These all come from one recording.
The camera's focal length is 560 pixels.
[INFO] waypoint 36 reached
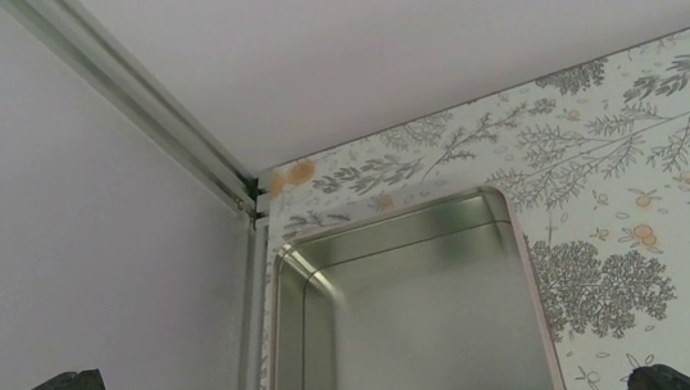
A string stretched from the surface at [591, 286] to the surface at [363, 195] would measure 21 cm.
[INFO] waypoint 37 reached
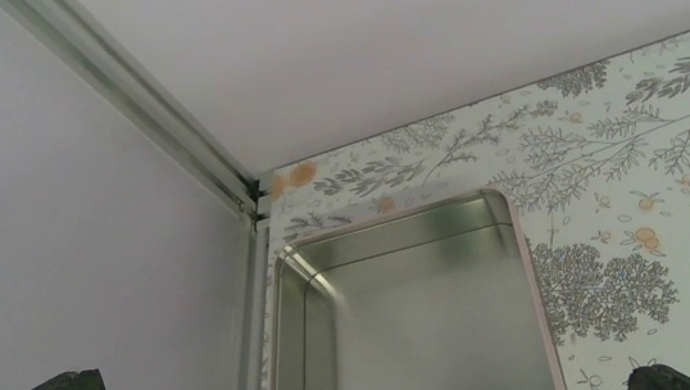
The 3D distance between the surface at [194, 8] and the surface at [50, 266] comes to 21 cm.
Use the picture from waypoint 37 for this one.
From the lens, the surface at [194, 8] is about 43 cm away.
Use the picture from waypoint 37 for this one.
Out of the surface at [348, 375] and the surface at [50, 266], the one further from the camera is the surface at [348, 375].
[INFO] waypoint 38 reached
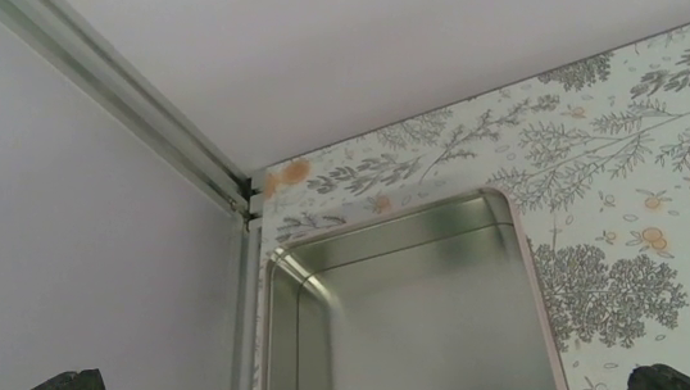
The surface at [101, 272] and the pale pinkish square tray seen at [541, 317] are 30 cm apart.
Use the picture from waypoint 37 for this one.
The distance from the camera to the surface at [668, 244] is 36 cm.
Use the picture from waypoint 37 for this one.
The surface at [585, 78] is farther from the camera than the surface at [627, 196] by 7 cm.
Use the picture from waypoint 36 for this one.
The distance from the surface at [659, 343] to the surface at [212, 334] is 35 cm.
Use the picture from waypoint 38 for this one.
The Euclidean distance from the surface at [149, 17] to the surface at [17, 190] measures 16 cm.
